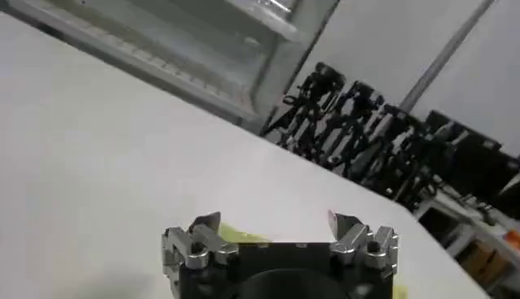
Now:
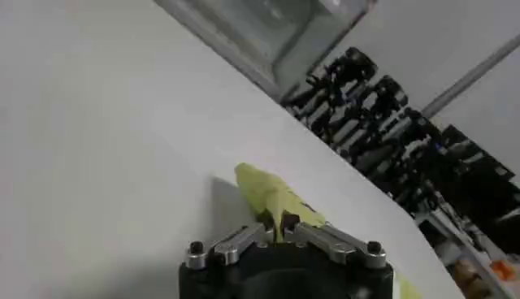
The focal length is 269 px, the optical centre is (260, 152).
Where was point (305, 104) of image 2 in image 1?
[289, 123]
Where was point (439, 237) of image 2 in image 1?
[450, 221]
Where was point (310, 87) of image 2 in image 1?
[289, 107]
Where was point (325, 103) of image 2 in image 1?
[306, 119]
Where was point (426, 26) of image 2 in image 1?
[383, 28]
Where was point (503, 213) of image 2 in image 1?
[505, 183]
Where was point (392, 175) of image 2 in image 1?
[385, 172]
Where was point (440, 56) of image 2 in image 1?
[404, 51]
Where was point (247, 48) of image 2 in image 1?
[223, 86]
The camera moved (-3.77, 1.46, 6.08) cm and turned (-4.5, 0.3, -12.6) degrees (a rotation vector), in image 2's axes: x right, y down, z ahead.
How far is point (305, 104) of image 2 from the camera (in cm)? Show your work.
Match in image 1: (289, 123)
Lens distortion: small
Corrected for the turn = (289, 123) rotated by (4.5, -0.3, 12.6) degrees = (296, 109)
Shift in x = 296 − 305 = -9 px, too small to triangulate
Depth by eye ≈ 133.9 cm
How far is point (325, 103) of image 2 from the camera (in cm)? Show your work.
Match in image 1: (306, 119)
Lens distortion: small
Corrected for the turn = (306, 119) rotated by (4.5, -0.3, 12.6) degrees = (314, 108)
Shift in x = 314 − 325 = -11 px
Pixels from centre = 314 − 260 = 54 px
Depth = (focal length × move right − pixels from centre × move ahead) ÷ shift = (269 × (-3.77) − 54 × 6.08) ÷ (-11) = (-1014.13 − 328.32) ÷ (-11) = -1342.45 ÷ (-11) = 122.0 cm
